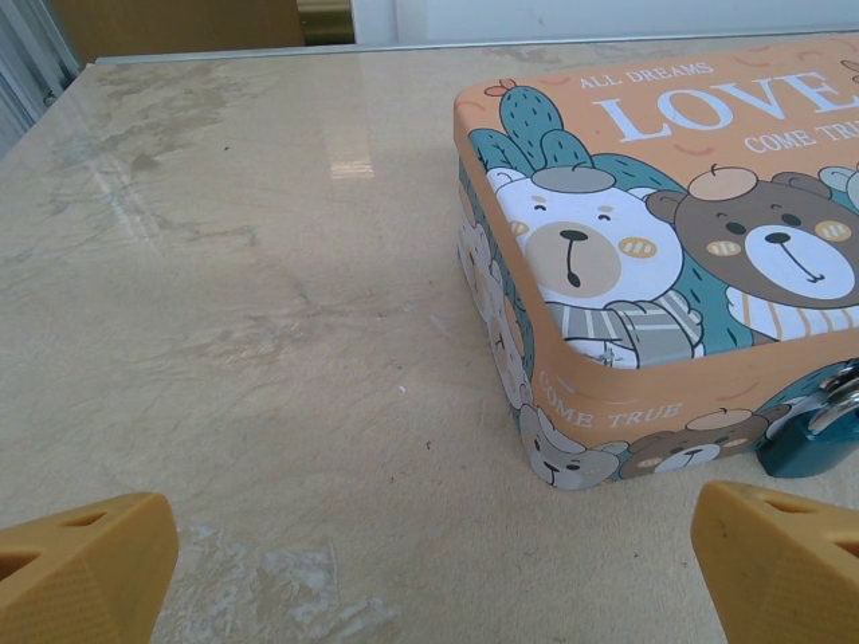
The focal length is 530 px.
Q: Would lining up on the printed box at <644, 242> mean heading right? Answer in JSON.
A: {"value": true}
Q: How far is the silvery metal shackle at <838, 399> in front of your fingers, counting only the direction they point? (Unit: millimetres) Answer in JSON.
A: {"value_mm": 49}
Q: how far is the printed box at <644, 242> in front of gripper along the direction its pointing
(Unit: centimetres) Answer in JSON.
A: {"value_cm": 5.9}
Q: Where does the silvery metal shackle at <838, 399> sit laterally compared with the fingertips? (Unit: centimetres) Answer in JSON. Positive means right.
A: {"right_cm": 11.2}
